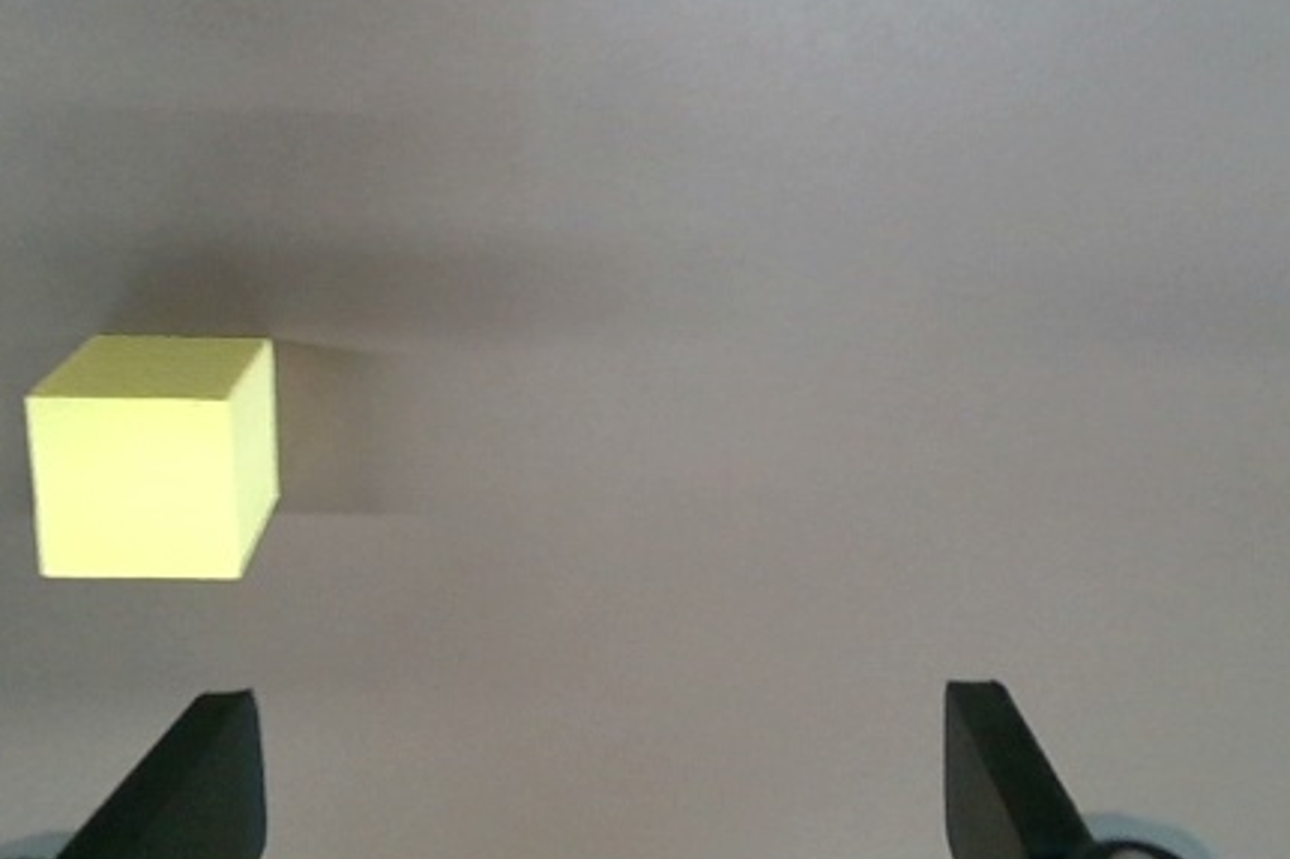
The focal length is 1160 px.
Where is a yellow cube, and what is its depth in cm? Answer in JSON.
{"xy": [151, 429], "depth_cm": 35.6}
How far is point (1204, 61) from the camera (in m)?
0.423
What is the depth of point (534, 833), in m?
0.483
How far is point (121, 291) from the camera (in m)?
0.403
